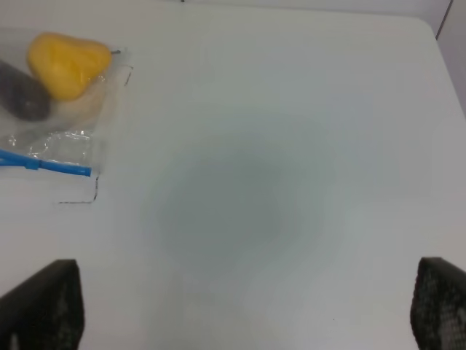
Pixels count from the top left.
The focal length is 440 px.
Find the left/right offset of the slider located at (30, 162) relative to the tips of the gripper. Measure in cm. left: 19.7
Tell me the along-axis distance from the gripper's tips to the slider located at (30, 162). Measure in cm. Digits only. 32.6
